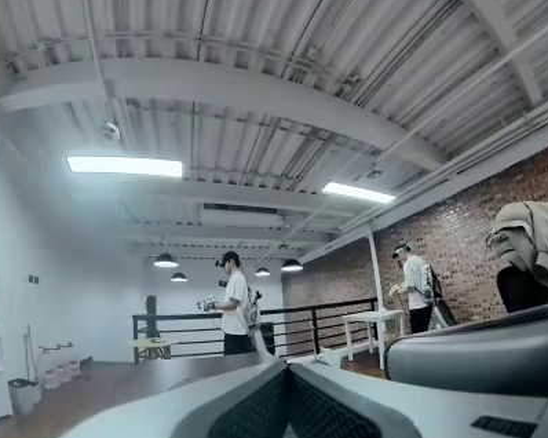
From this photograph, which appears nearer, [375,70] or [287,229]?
[375,70]

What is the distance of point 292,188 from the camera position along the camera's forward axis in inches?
145.00

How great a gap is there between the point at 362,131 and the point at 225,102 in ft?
4.44

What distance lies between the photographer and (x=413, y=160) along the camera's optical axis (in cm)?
242.8

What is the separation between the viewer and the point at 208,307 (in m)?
1.97

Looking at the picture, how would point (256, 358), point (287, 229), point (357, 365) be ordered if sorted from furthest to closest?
point (287, 229) > point (357, 365) > point (256, 358)

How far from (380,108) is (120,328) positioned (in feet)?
20.58

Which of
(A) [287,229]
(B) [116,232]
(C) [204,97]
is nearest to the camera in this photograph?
(C) [204,97]

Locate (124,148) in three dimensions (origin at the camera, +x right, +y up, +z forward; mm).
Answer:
(-1526, 777, 1900)

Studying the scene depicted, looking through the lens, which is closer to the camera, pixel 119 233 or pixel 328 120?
pixel 328 120

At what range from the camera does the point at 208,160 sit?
2835mm

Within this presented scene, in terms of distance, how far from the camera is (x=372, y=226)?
4234 mm

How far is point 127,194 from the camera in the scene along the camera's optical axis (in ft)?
9.02

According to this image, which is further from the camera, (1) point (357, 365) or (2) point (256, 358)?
(1) point (357, 365)

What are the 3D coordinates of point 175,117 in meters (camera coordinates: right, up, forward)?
(-1.054, 1.118, 2.100)

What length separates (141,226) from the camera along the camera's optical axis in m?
4.31

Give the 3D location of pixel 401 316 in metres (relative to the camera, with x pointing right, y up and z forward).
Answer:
(1.881, -1.376, 2.502)

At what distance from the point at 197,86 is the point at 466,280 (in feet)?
13.03

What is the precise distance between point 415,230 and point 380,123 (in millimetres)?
2173

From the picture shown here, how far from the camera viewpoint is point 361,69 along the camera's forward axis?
171.3 centimetres

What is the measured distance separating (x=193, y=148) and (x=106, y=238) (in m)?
2.99

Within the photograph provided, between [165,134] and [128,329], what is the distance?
4.59 metres

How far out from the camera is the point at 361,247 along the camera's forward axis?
14.655 feet
